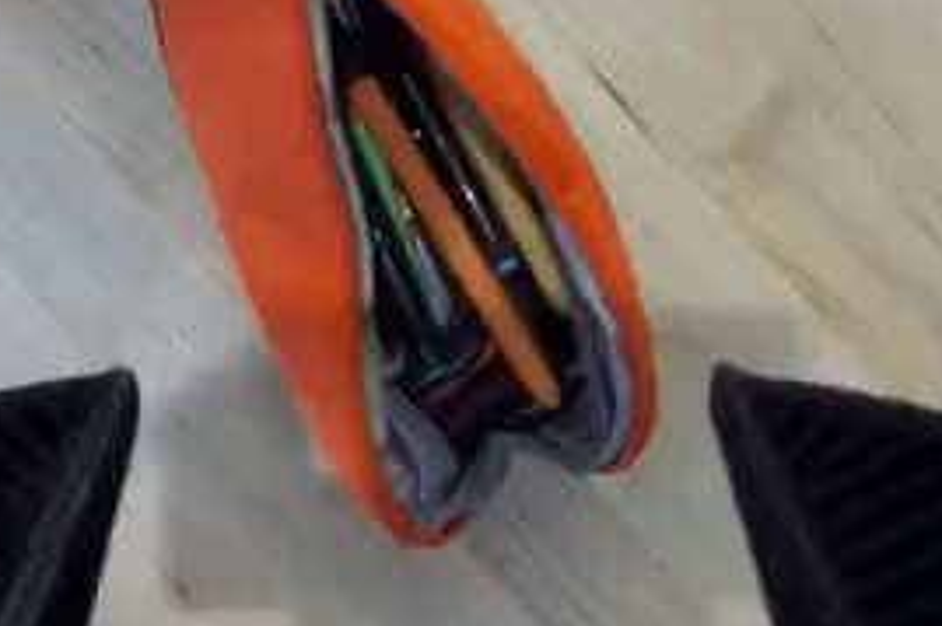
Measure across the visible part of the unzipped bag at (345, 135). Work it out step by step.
Actual span: about 9.5 cm
Edges: (209, 191), (526, 62)
Span in the image = sqrt((526 - 209)^2 + (191 - 62)^2) = 342 px
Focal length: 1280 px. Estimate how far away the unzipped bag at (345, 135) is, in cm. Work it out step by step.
Depth = focal length * actual span / span in the image = 1280 * 9.5 / 342 = 35.6 cm
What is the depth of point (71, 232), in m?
0.406
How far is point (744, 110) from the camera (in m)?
0.419
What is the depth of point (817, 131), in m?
0.420
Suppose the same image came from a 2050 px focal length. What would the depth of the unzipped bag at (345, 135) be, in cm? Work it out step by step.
Depth = focal length * actual span / span in the image = 2050 * 9.5 / 342 = 56.9 cm
